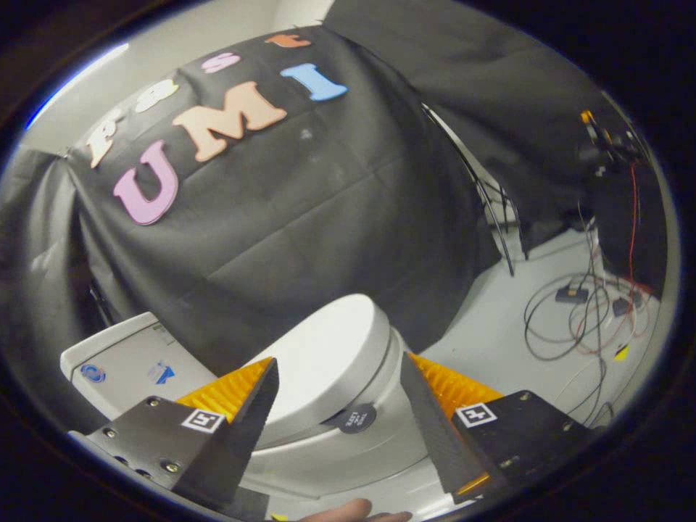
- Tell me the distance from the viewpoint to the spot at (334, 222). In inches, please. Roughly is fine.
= 30
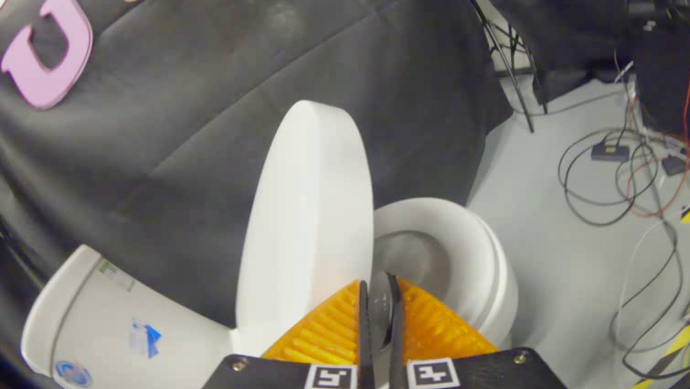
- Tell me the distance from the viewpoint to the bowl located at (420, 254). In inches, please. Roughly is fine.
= 16
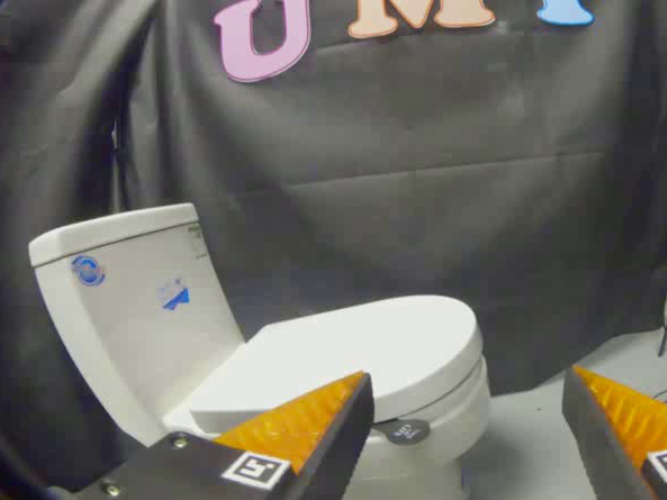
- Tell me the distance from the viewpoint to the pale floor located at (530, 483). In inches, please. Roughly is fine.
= 20
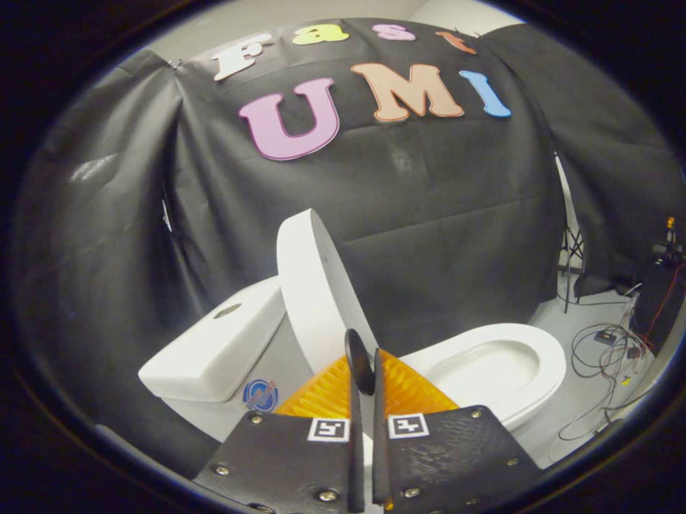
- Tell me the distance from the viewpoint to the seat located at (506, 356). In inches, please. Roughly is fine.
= 16
